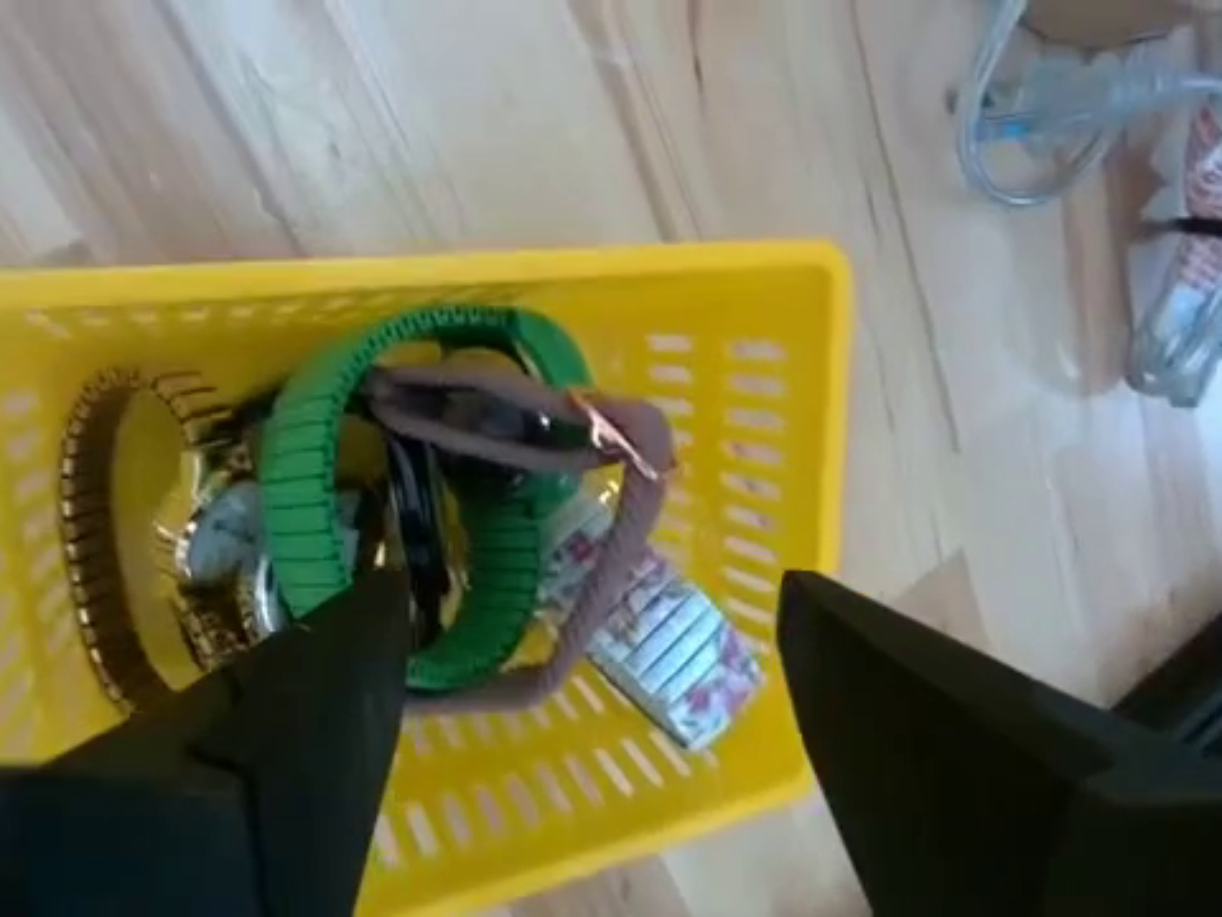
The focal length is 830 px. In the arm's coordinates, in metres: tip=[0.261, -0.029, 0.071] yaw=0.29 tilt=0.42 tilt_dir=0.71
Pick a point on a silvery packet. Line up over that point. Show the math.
Silvery packet: pixel (665, 645)
Spot straight below the gripper: (479, 516)
Gap right in the image ≈ 0.033 m
Gap up in the image ≈ -0.026 m
Image right, in the arm's axes = (cos(yaw), sin(yaw)) = (cos(0.29), sin(0.29)) = (0.958, 0.286)
Image up, in the arm's axes = (-sin(yaw), cos(yaw)) = (-0.286, 0.958)
Move = gap right × image right + gap up × image up = 0.033 × (0.958, 0.286) + (-0.026) × (-0.286, 0.958) = (0.039, -0.015) m
Target = tip + move = (0.261, -0.029) + (0.039, -0.015) = (0.300, -0.044) m
Distance to move = √(0.039² + (-0.015)²) = 0.042 m
Lined up already (within 0.02 m)? 0.042 ≥ 0.02, so no
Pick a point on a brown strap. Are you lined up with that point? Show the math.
Brown strap: pixel (632, 500)
Spot straight below the gripper: (479, 516)
Gap right in the image ≈ 0.018 m
Gap up in the image ≈ 0.007 m
Image right, in the arm's axes = (cos(yaw), sin(yaw)) = (cos(0.29), sin(0.29)) = (0.958, 0.286)
Image up, in the arm's axes = (-sin(yaw), cos(yaw)) = (-0.286, 0.958)
Move = gap right × image right + gap up × image up = 0.018 × (0.958, 0.286) + 0.007 × (-0.286, 0.958) = (0.015, 0.012) m
Target = tip + move = (0.261, -0.029) + (0.015, 0.012) = (0.276, -0.017) m
Distance to move = √(0.015² + 0.012²) = 0.019 m
Lined up (within 0.02 m)? 0.019 < 0.02, so yes
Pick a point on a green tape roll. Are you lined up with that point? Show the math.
Green tape roll: pixel (314, 436)
Spot straight below the gripper: (479, 516)
Gap right in the image ≈ -0.030 m
Gap up in the image ≈ 0.018 m
Image right, in the arm's axes = (cos(yaw), sin(yaw)) = (cos(0.29), sin(0.29)) = (0.958, 0.286)
Image up, in the arm's axes = (-sin(yaw), cos(yaw)) = (-0.286, 0.958)
Move = gap right × image right + gap up × image up = -0.030 × (0.958, 0.286) + 0.018 × (-0.286, 0.958) = (-0.034, 0.009) m
Target = tip + move = (0.261, -0.029) + (-0.034, 0.009) = (0.227, -0.020) m
Distance to move = √((-0.034)² + 0.009²) = 0.035 m
Lined up (within 0.02 m)? 0.035 ≥ 0.02, so no
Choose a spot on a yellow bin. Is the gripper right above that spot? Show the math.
Yellow bin: pixel (339, 289)
Spot straight below the gripper: (479, 516)
Gap right in the image ≈ -0.027 m
Gap up in the image ≈ 0.040 m
Image right, in the arm's axes = (cos(yaw), sin(yaw)) = (cos(0.29), sin(0.29)) = (0.958, 0.286)
Image up, in the arm's axes = (-sin(yaw), cos(yaw)) = (-0.286, 0.958)
Move = gap right × image right + gap up × image up = -0.027 × (0.958, 0.286) + 0.040 × (-0.286, 0.958) = (-0.037, 0.031) m
Target = tip + move = (0.261, -0.029) + (-0.037, 0.031) = (0.224, 0.002) m
Distance to move = √((-0.037)² + 0.031²) = 0.048 m
Lined up (within 0.02 m)? 0.048 ≥ 0.02, so no
